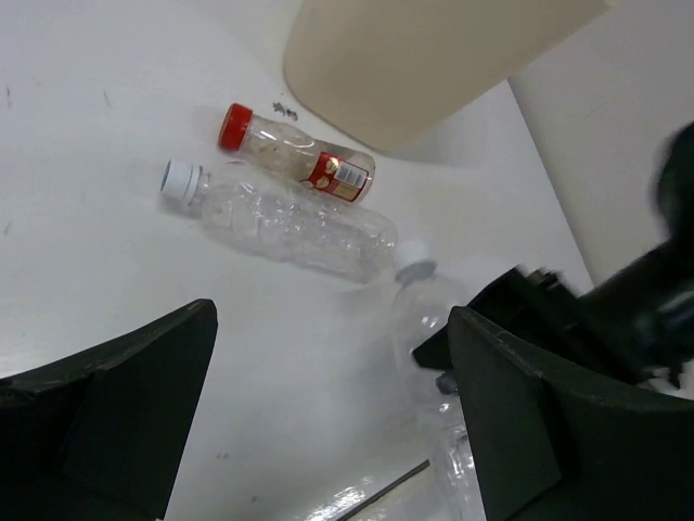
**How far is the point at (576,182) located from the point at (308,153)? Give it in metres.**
0.599 m

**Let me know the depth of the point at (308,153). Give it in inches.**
15.3 in

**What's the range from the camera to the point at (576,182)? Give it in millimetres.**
775 mm

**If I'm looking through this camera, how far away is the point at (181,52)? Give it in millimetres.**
398 mm

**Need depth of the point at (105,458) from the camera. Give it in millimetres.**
84 mm

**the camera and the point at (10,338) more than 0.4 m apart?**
no

